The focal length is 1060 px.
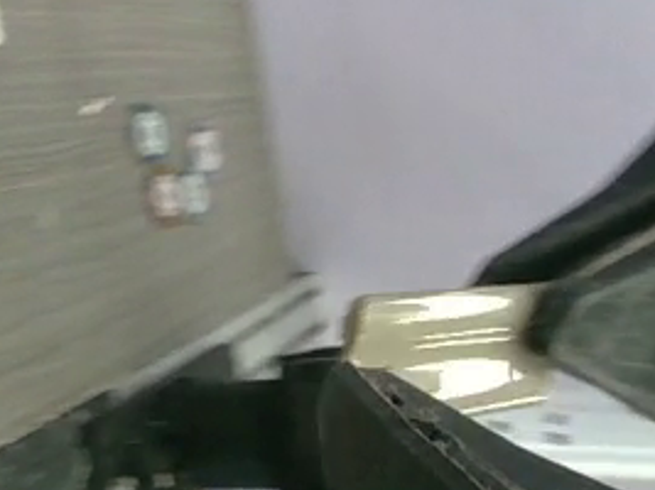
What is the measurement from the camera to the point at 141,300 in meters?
0.615

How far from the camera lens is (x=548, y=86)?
0.839 meters

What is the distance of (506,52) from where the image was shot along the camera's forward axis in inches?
33.14

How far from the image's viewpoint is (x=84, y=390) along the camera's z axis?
0.543m

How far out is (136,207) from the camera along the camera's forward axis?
0.622 meters

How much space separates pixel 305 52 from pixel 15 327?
453mm

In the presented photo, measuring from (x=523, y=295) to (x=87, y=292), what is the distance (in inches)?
15.42

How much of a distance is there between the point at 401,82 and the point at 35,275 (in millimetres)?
430

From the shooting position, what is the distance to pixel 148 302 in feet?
2.049

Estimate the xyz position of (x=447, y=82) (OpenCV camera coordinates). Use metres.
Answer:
(0.087, -0.125, 0.855)

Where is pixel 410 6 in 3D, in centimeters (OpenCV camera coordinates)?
(5.9, -18.4, 85.3)

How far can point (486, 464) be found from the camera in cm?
11.1

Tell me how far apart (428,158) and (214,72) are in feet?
0.647

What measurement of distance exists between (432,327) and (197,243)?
52.2cm

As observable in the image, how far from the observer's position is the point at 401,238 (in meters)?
0.886

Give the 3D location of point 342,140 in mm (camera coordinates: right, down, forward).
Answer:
(8, -84, 882)

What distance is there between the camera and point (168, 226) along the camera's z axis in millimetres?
659

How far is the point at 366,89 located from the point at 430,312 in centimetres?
69.6
